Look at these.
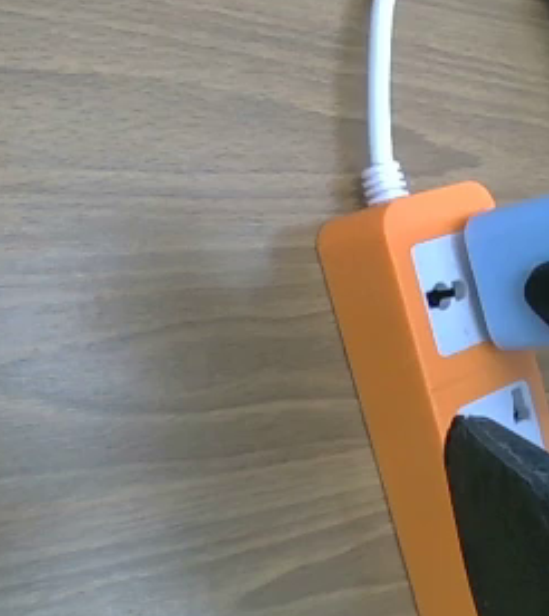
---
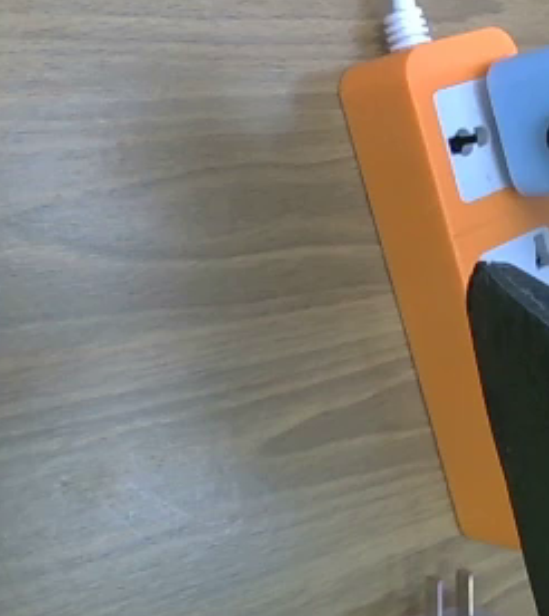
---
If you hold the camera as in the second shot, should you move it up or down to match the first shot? up
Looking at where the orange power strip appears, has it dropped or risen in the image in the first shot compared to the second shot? dropped
